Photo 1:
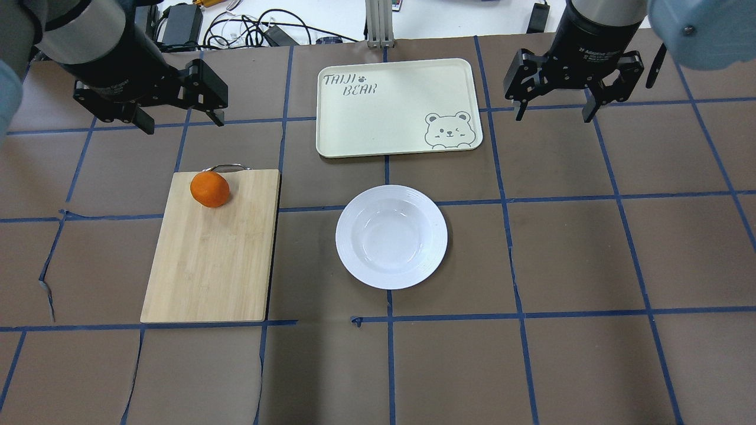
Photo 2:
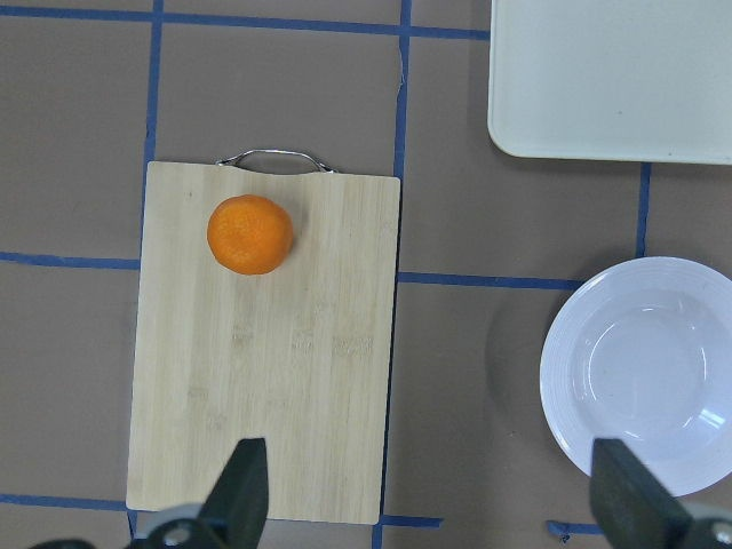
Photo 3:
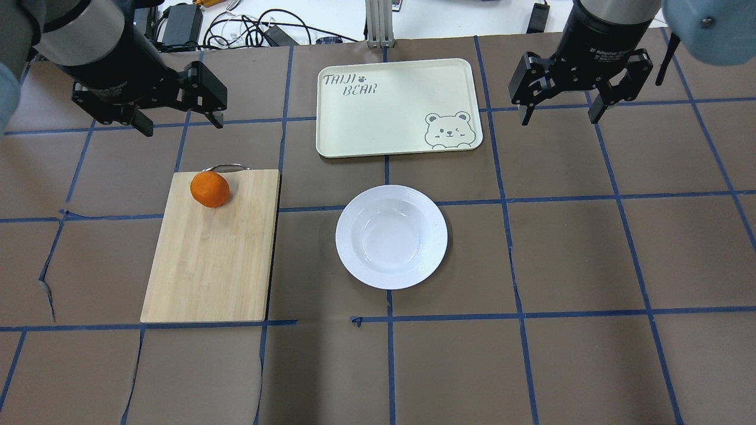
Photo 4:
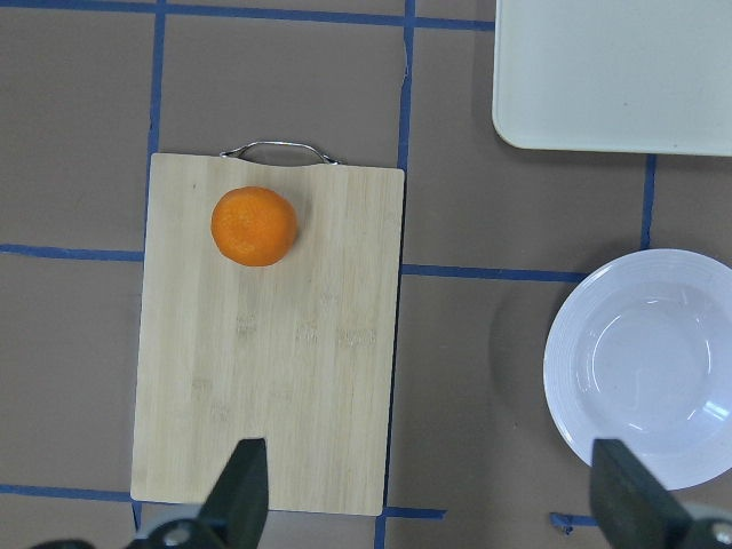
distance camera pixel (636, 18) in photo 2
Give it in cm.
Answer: 51.7 cm
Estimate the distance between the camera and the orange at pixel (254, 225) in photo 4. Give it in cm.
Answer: 44.2 cm
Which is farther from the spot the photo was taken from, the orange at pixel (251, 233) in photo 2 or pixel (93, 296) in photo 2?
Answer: pixel (93, 296) in photo 2
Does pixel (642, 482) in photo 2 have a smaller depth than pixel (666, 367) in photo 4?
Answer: yes
